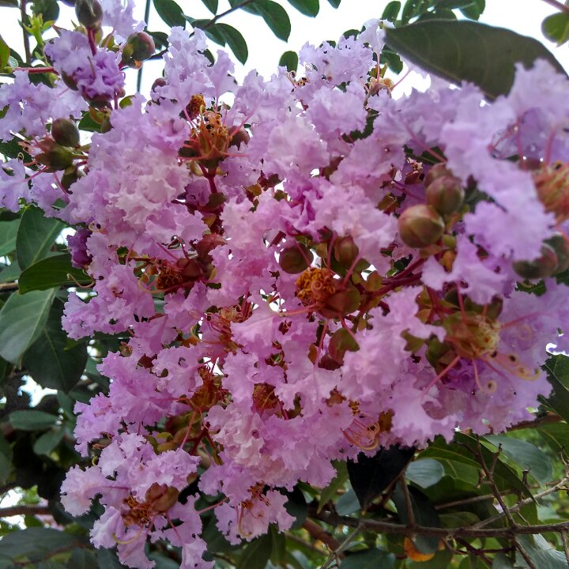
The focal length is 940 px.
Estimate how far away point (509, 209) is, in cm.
17.3
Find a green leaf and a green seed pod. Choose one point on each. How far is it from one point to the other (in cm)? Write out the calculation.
Green leaf: at (469, 51), depth ≈ 21.3 cm
Green seed pod: at (420, 226), depth ≈ 19.8 cm
Gap across the image ≈ 4.2 cm
Depth gap = 21.3 − 19.8 = 1.5 cm
Total distance = √(gap across the image² + depth gap²) = √(4.2² + 1.5²) = 4.5 cm
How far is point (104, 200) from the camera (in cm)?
24.5
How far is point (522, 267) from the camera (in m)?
0.192
